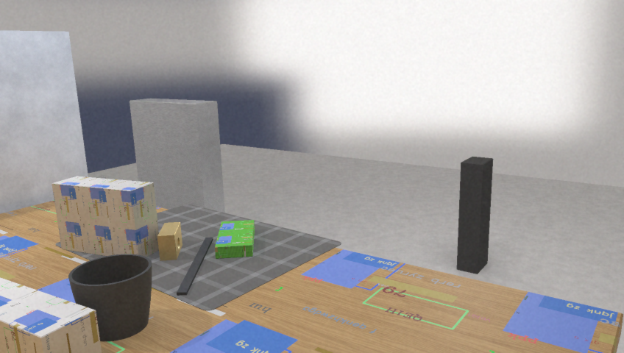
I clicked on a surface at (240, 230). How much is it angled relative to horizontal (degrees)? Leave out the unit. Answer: 0
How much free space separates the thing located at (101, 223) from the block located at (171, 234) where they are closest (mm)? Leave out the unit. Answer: 8
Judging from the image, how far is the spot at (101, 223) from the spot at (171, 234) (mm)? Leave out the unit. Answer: 116
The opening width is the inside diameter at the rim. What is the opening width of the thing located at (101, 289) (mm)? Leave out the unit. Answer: 83
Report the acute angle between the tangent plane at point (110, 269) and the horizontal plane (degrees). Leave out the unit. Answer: 84
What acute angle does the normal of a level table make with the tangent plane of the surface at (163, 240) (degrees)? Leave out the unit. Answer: 0
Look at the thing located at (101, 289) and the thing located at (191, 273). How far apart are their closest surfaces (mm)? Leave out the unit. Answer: 53
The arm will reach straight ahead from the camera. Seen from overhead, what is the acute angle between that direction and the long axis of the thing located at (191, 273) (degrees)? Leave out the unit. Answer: 1
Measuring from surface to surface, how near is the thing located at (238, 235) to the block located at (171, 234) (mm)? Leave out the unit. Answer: 60
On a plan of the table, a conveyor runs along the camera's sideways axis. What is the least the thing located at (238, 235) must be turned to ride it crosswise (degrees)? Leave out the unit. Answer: 5
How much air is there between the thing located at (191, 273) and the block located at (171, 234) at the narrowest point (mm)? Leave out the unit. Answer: 29
